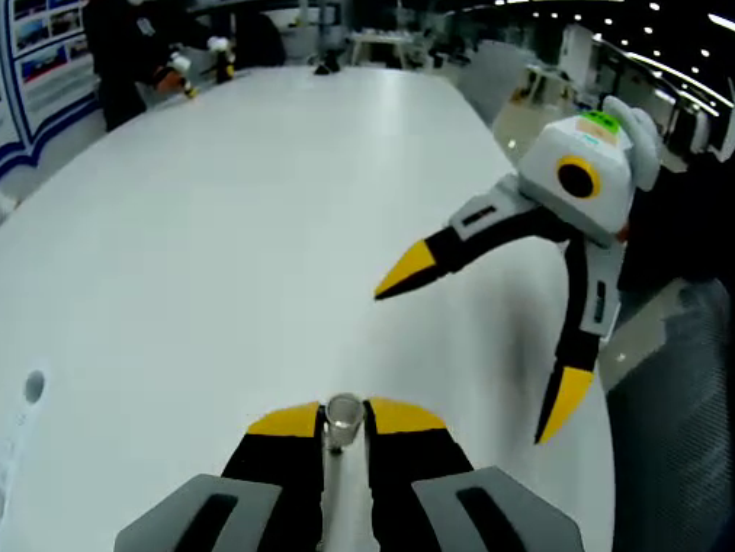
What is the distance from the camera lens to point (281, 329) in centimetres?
27.3

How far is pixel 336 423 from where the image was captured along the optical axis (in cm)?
12.0

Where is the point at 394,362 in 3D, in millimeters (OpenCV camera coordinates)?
(24, 75, 261)

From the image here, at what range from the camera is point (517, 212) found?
0.183 metres

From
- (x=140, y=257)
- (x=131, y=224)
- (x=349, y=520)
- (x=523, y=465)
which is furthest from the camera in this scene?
(x=131, y=224)

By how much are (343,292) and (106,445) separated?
27.8 cm

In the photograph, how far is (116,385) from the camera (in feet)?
0.667

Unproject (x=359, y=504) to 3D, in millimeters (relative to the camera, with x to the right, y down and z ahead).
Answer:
(-1, 163, 176)

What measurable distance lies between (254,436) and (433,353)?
0.212 metres

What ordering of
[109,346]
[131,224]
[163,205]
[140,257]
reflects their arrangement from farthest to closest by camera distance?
[163,205] > [131,224] > [140,257] > [109,346]

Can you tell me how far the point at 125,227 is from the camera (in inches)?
13.91

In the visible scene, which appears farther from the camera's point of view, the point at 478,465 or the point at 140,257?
the point at 140,257

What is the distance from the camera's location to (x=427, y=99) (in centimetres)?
87.4

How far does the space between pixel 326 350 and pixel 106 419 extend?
22.0 cm

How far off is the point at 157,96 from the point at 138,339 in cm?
116.2

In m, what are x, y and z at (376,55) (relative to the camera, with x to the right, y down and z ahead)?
(0.238, -3.479, 4.006)

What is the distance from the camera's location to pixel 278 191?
0.429 m

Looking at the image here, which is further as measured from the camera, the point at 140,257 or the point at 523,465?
the point at 140,257

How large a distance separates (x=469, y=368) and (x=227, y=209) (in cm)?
36.1

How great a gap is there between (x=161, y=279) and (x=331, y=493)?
0.284m

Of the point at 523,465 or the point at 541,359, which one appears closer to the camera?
the point at 523,465

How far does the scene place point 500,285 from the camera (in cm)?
33.1

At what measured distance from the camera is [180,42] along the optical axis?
826 millimetres
